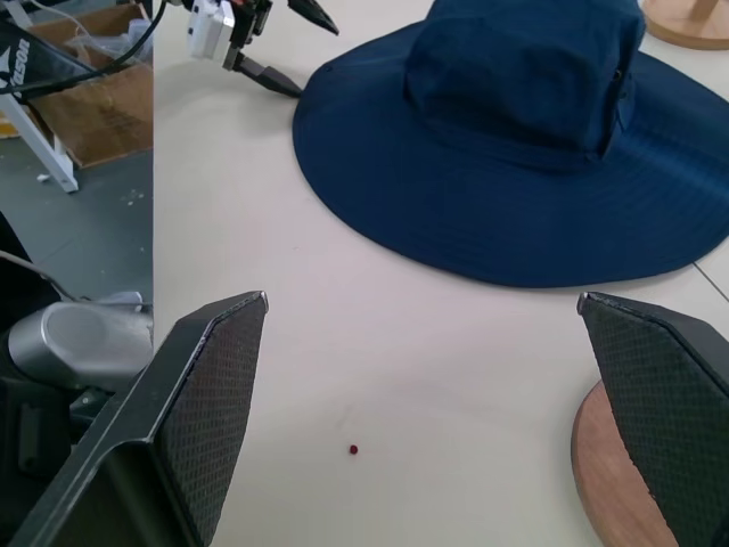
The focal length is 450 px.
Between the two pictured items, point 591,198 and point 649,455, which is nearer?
point 649,455

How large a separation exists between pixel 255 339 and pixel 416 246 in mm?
248

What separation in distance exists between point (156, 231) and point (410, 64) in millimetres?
262

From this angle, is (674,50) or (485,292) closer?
(485,292)

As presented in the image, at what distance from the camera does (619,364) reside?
0.087m

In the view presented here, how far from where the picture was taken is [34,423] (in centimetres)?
36.7

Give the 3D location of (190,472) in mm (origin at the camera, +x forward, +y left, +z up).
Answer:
(64, 24, -28)

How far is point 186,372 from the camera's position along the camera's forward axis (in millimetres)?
64

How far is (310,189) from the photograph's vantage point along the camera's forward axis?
1.241 feet

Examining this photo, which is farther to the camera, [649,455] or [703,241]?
[703,241]

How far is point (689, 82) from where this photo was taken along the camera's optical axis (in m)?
0.448

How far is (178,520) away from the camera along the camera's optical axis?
0.062 metres

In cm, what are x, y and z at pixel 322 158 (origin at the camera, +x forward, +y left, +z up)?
(39.3, 3.1, 10.0)

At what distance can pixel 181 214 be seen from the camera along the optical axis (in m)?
0.373

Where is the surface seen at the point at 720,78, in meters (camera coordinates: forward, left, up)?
(0.471, -0.384, 0.207)

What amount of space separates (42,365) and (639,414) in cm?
47.5

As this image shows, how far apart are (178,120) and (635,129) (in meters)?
0.426

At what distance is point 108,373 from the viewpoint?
0.453 meters

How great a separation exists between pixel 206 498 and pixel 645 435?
0.246ft

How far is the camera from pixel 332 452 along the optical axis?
0.809 feet

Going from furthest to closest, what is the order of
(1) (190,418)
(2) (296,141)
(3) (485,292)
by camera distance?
(2) (296,141) > (3) (485,292) > (1) (190,418)

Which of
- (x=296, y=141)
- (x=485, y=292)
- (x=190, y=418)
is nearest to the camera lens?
(x=190, y=418)
